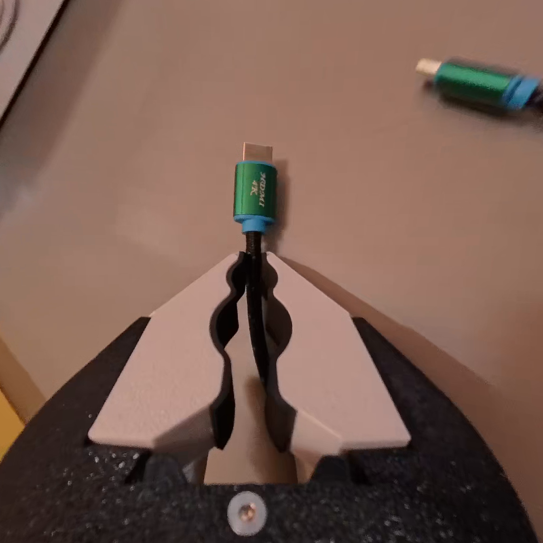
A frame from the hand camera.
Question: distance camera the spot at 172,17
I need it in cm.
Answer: Approximately 21.2 cm

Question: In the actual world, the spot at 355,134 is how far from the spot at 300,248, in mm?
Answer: Approximately 58 mm

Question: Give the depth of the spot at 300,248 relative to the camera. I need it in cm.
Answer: Approximately 15.8 cm

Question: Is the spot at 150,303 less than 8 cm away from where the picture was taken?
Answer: No

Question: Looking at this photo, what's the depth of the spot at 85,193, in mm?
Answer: Approximately 211 mm

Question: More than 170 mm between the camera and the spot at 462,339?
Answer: No

